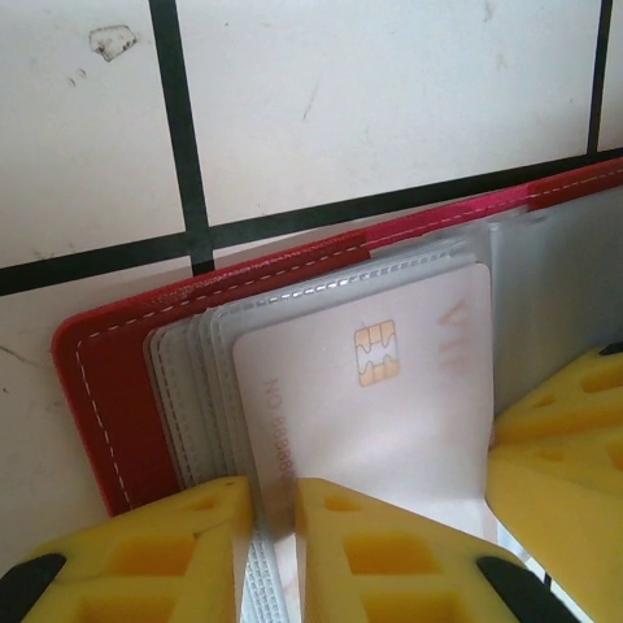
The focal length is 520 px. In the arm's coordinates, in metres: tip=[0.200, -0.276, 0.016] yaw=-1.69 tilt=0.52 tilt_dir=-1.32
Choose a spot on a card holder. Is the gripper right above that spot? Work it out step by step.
Card holder: at (96, 377)
Spot straight below the gripper: (270, 501)
Error right in the image ≈ -0.028 m
Error up in the image ≈ 0.028 m
Image right, in the arm's axes = (cos(yaw), sin(yaw)) = (cos(-1.69), sin(-1.69)) = (-0.119, -0.993)
Image up, in the arm's axes = (-sin(yaw), cos(yaw)) = (0.993, -0.119)
Move = error right · image right + error up · image up = -0.028 · (-0.119, -0.993) + 0.028 · (0.993, -0.119) = (0.031, 0.024) m
Goal = tip + move = (0.200, -0.276) + (0.031, 0.024) = (0.231, -0.252) m
Length of the move = √(0.031² + 0.024²) = 0.039 m
Lined up (within 0.02 m)? 0.039 ≥ 0.02, so no
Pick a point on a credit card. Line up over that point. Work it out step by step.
Credit card: at (369, 443)
Spot straight below the gripper: (270, 501)
Error right in the image ≈ 0.020 m
Error up in the image ≈ 0.007 m
Image right, in the arm's axes = (cos(yaw), sin(yaw)) = (cos(-1.69), sin(-1.69)) = (-0.119, -0.993)
Image up, in the arm's axes = (-sin(yaw), cos(yaw)) = (0.993, -0.119)
Move = error right · image right + error up · image up = 0.020 · (-0.119, -0.993) + 0.007 · (0.993, -0.119) = (0.005, -0.021) m
Goal = tip + move = (0.200, -0.276) + (0.005, -0.021) = (0.205, -0.297) m
Length of the move = √(0.005² + (-0.021)²) = 0.022 m
Lined up to begin with (within 0.02 m)? 0.022 ≥ 0.02, so no
